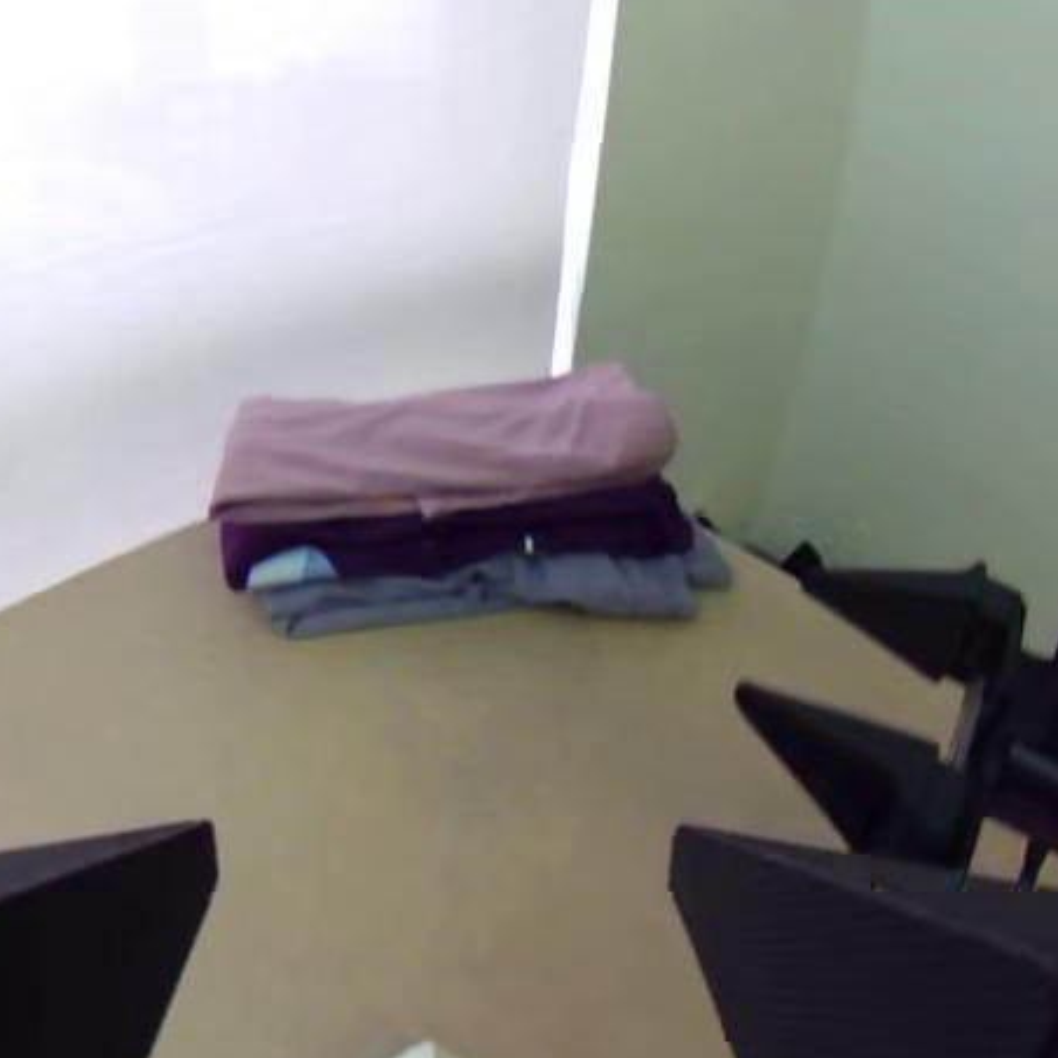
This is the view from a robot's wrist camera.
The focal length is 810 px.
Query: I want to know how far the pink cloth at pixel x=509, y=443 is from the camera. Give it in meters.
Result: 0.521 m
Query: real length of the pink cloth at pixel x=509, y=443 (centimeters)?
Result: 29.6 cm
